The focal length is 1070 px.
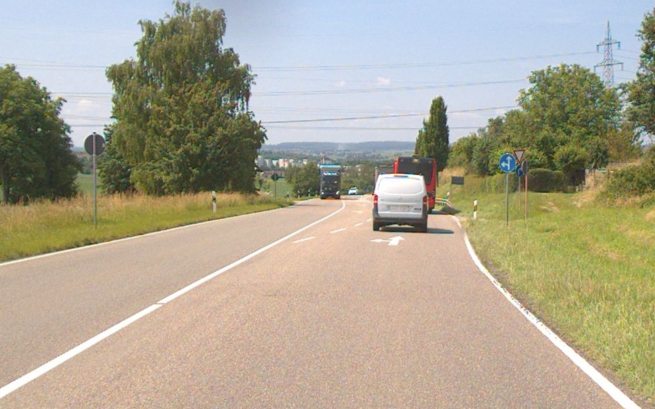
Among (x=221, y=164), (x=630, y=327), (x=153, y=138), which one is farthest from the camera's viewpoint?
(x=153, y=138)

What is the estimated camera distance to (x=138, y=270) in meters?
18.8

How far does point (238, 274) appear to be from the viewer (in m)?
18.1

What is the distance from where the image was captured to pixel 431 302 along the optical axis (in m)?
14.0

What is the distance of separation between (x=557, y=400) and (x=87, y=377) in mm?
3673

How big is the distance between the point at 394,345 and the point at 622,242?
1709cm

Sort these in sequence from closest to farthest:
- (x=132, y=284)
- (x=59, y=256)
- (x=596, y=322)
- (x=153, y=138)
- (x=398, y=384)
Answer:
(x=398, y=384) → (x=596, y=322) → (x=132, y=284) → (x=59, y=256) → (x=153, y=138)

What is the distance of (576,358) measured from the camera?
9.52 metres

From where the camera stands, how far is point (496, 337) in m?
10.9

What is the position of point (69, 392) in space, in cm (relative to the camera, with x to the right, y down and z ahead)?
(-186, 130, 799)

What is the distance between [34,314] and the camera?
12589mm

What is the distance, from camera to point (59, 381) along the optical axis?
8404 millimetres

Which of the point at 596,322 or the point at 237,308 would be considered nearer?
the point at 596,322

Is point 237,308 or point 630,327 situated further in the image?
point 237,308

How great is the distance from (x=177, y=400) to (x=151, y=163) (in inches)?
2907

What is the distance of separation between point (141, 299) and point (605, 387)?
7684 mm

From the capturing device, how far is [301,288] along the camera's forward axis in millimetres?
15847

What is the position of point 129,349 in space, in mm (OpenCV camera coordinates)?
(-1808, 1262, 10072)

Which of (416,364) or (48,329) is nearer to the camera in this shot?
(416,364)

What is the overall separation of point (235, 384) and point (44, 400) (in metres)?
1.38

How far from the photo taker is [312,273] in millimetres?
18491

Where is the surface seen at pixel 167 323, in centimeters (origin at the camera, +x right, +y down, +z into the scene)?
(-173, 123, 1185)

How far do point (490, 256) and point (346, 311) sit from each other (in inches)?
460
